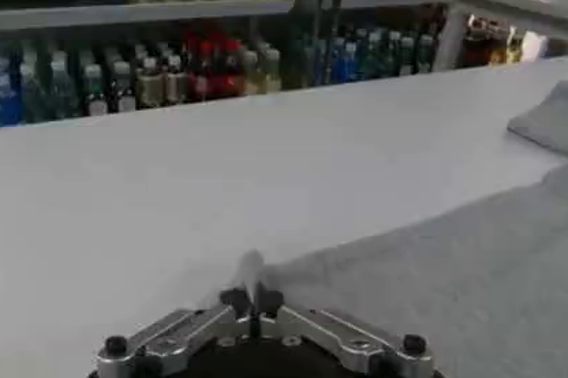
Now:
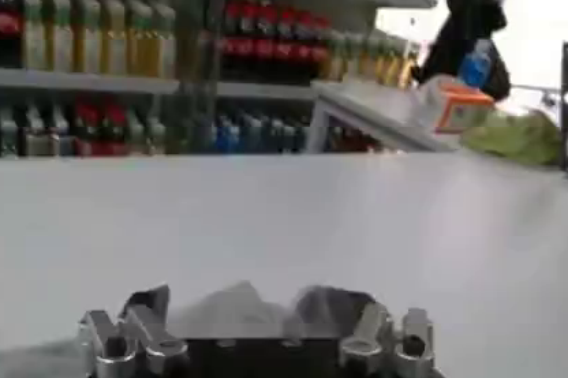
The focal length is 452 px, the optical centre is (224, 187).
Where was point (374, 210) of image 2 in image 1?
out of view
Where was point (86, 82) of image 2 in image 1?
[197, 10]
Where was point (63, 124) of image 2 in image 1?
[176, 60]
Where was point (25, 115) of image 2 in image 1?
[135, 54]
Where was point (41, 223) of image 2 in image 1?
[364, 173]
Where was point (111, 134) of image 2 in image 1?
[225, 65]
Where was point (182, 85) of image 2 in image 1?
[298, 2]
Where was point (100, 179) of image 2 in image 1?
[369, 113]
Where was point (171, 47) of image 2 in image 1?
out of view
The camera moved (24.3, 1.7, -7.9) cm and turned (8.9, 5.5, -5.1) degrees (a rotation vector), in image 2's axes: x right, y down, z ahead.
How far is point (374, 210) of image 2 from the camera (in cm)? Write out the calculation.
In image 1: out of view, so can't triangulate
Depth ≈ 56.6 cm
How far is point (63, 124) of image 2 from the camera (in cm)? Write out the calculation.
In image 1: (176, 60)
Lens distortion: small
Corrected for the turn = (176, 60) rotated by (-8.9, -5.5, 5.1) degrees = (142, 126)
Shift in x = 142 − 63 = 79 px
Pixels from centre = 142 − 224 = -82 px
Depth = (focal length × move right − pixels from centre × move ahead) / shift = (452 × 24.3 − (-82) × (-7.9)) / 79 = (10983.6 − 647.8) / 79 = 10335.8 / 79 = 130.8 cm
